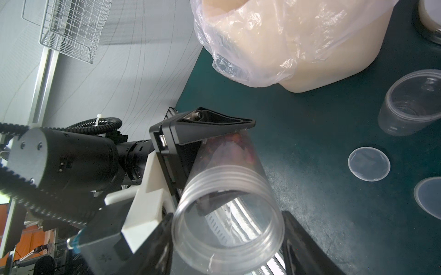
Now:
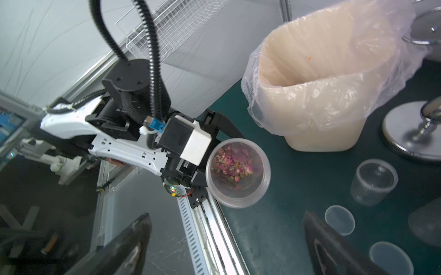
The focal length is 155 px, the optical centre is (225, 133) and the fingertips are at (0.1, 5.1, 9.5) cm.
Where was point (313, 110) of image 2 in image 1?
[298, 29]
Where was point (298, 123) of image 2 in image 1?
[282, 60]
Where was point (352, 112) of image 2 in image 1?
[368, 3]
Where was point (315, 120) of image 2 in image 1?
[306, 46]
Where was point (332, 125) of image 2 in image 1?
[336, 42]
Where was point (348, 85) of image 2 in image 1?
out of view
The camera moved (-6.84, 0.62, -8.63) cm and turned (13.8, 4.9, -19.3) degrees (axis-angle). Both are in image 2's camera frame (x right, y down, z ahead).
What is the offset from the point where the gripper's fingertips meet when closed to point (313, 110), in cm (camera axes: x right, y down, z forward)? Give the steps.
Same point in image 1: (298, 29)
Lens distortion: small
Without the rotation = (298, 29) rotated by (-13.8, -4.9, 19.3) degrees = (296, 101)
Shift in x = 296 - 313 = -17 px
Pixels from centre = 296 - 225 = 71 px
Depth = (focal length * move right - pixels from centre * move ahead) / shift = (155 * (-6.84) - 71 * (-8.63)) / (-17) = (-1060.2 - (-612.73)) / (-17) = -447.47 / (-17) = 26.3 cm
Right of the camera: about 14.9 cm
Down from the camera: about -3.7 cm
Offset = (right, down, depth) - fingertips = (14.9, -3.7, 26.3) - (0.1, 5.1, 9.5) = (14.8, -8.8, 16.8) cm
Would the fingertips close on that exact spot? no
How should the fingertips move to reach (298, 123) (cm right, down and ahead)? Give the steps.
Same point in image 1: (282, 60)
Lens distortion: small
Without the rotation = (282, 60) rotated by (-13.8, -4.9, 19.3) degrees = (277, 121)
Shift in x = 277 - 298 = -21 px
Pixels from centre = 277 - 225 = 52 px
Depth = (focal length * move right - pixels from centre * move ahead) / shift = (155 * (-6.84) - 52 * (-8.63)) / (-21) = (-1060.2 - (-448.76)) / (-21) = -611.44 / (-21) = 29.1 cm
Right of the camera = (x - centre x) * depth / focal length = (298 - 225) * 29.1 / 155 = 13.7 cm
Down from the camera = (y - centre y) * depth / focal length = (123 - 133) * 29.1 / 155 = -1.9 cm
Offset = (right, down, depth) - fingertips = (13.7, -1.9, 29.1) - (0.1, 5.1, 9.5) = (13.6, -7.0, 19.6) cm
Would the fingertips close on that exact spot? no
